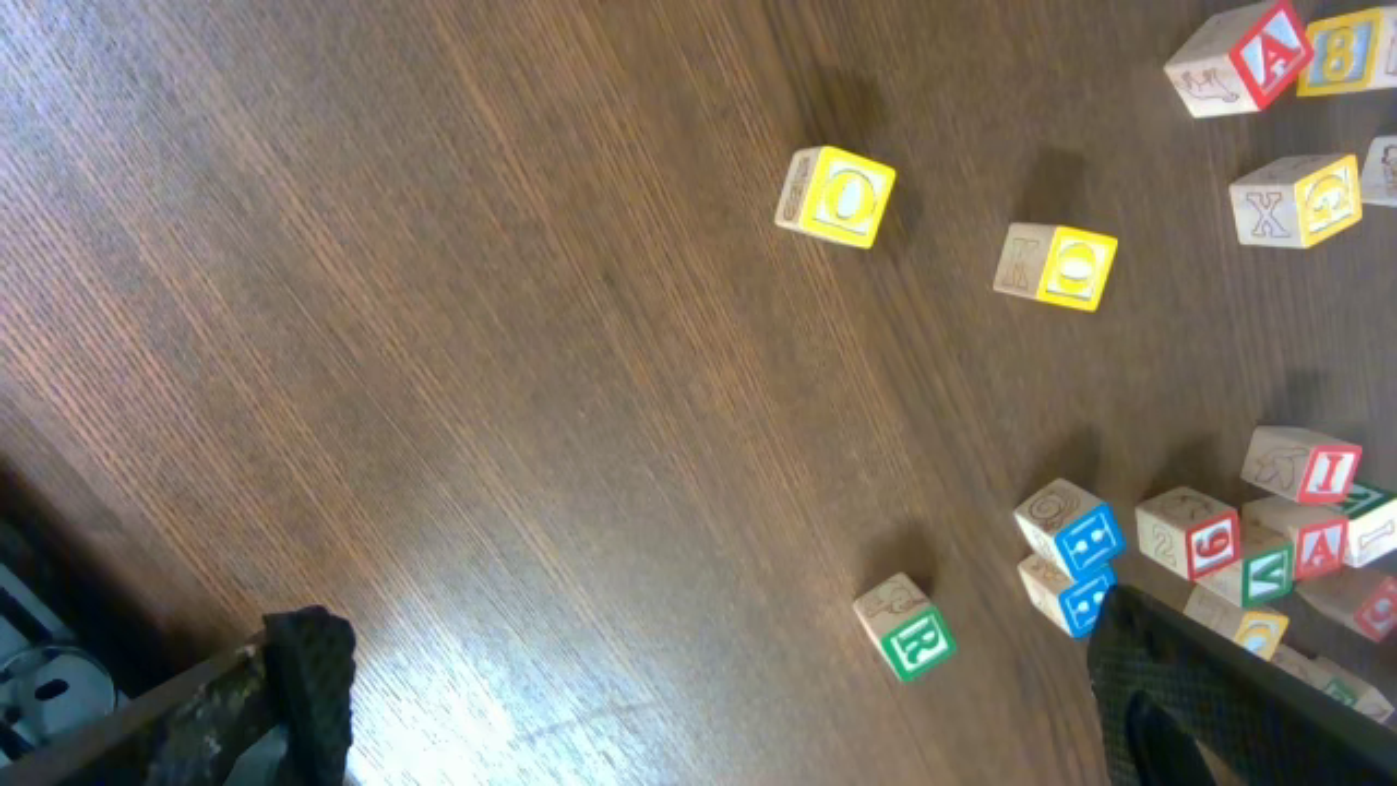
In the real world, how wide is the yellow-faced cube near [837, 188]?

I'd estimate 3.8 cm.

